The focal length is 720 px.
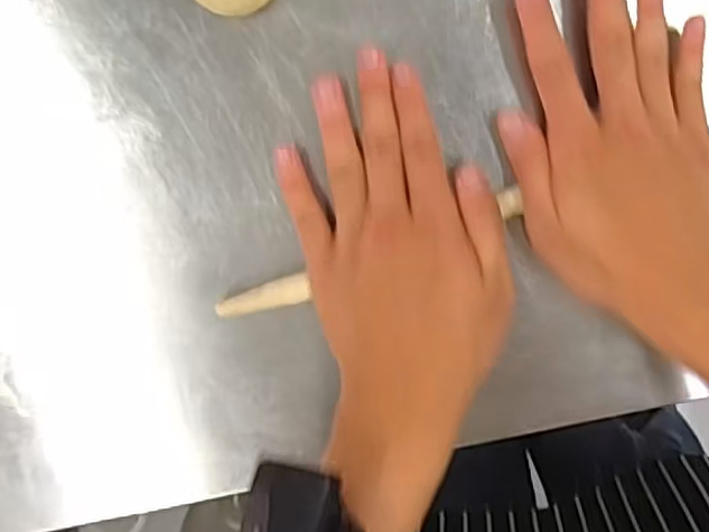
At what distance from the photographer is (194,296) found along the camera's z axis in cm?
49.7

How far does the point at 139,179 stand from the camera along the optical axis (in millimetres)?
455

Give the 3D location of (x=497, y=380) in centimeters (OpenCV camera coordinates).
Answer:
(8.2, 6.4, 40.8)

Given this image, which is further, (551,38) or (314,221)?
(314,221)

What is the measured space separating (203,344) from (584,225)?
0.279m

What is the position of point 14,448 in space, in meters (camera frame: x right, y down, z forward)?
(-0.185, 0.098, 0.446)

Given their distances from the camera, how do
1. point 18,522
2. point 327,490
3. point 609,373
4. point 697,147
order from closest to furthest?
point 327,490 < point 697,147 < point 609,373 < point 18,522

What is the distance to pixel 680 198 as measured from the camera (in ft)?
1.096

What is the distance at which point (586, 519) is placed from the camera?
727 millimetres

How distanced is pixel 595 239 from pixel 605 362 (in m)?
0.101

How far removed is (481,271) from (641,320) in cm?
8.1

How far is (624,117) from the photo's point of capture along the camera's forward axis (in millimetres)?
341

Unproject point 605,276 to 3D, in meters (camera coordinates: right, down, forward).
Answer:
(0.122, 0.005, 0.338)

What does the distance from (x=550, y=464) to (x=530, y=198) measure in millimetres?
558

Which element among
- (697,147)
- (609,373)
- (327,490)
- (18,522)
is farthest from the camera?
(18,522)

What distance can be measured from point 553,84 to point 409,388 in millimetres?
165

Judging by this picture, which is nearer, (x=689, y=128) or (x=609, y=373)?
(x=689, y=128)

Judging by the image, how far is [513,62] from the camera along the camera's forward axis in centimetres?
36.8

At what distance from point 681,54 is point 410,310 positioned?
0.190m

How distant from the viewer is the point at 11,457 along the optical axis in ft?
1.465

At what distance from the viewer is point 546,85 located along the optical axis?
1.137 ft

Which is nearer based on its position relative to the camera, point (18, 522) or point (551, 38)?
point (551, 38)

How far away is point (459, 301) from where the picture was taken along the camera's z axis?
354 millimetres
